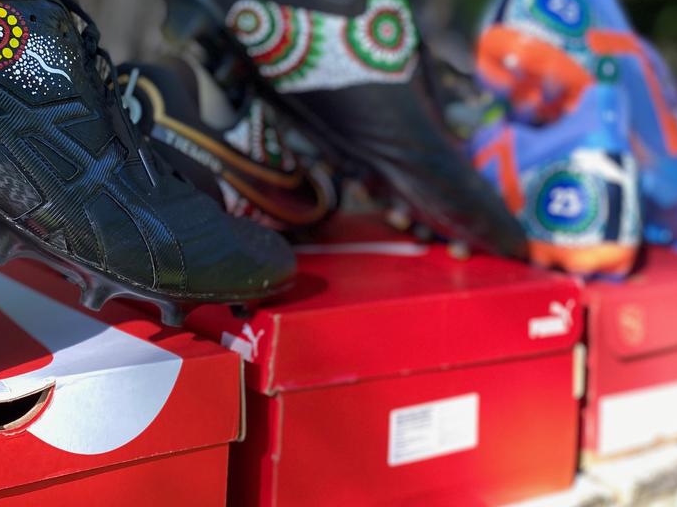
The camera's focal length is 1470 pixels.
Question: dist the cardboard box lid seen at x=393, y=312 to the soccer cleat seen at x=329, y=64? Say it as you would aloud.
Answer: One hundred fifty-six millimetres.

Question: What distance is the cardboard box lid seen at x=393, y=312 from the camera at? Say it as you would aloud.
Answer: Seven hundred fifty-eight millimetres.

